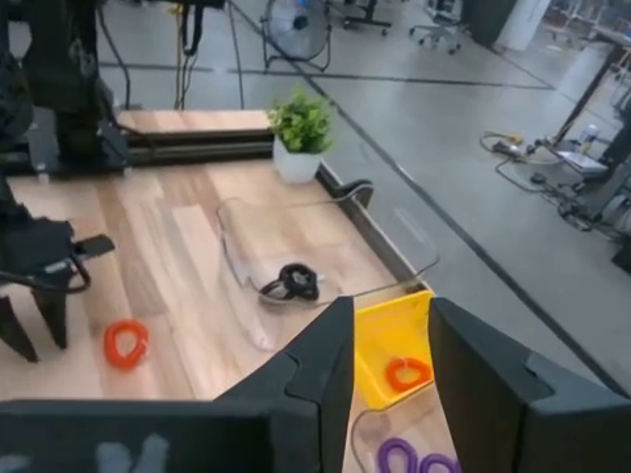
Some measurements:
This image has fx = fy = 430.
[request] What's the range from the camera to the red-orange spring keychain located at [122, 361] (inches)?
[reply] Close to 17.2 in.
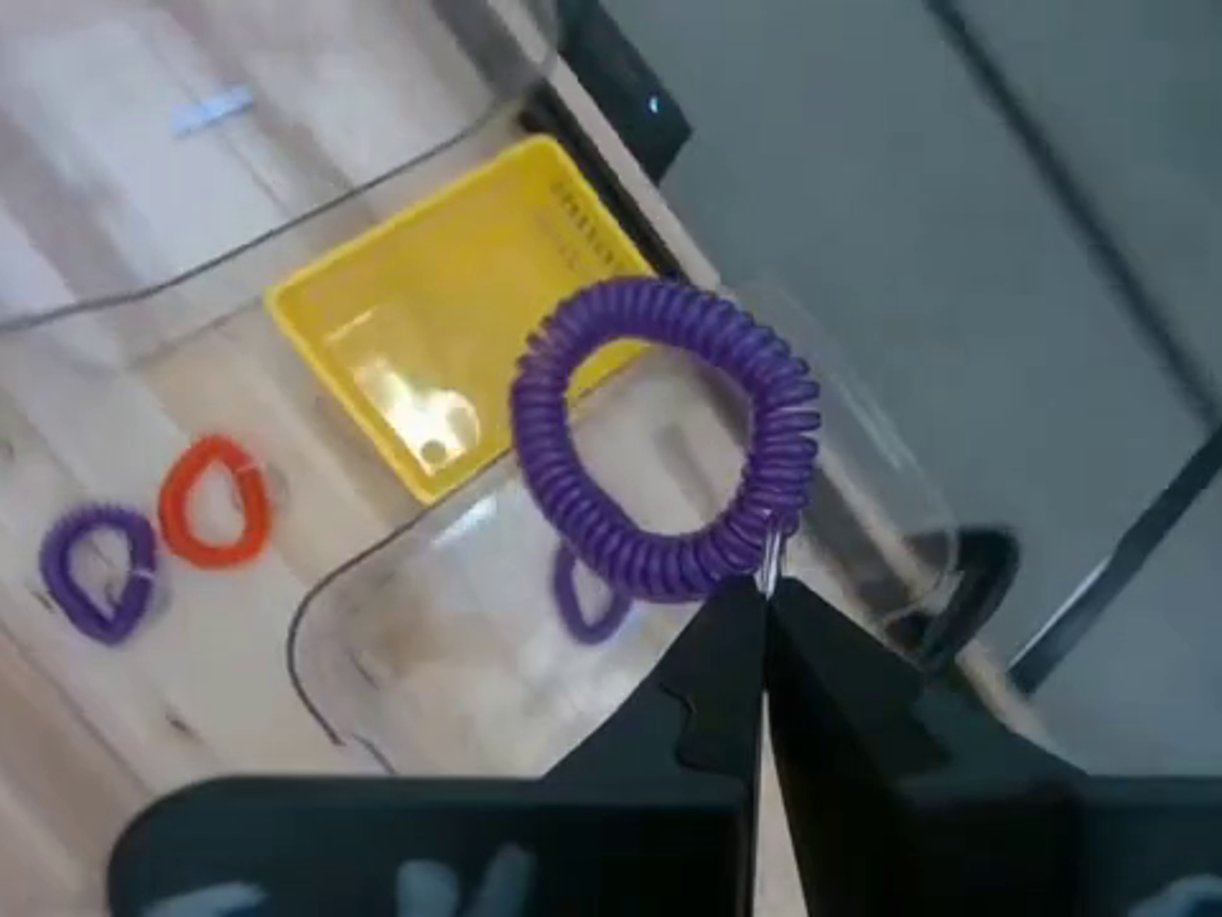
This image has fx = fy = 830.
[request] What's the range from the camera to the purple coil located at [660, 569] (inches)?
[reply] Close to 4.8 in.
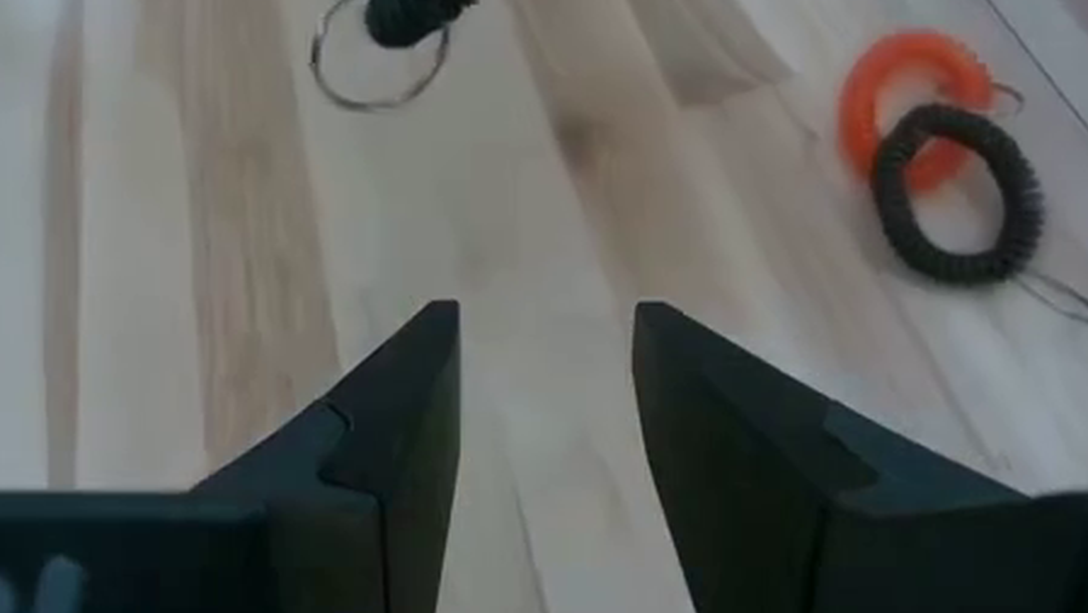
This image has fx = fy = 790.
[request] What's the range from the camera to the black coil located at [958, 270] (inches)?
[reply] Close to 8.6 in.
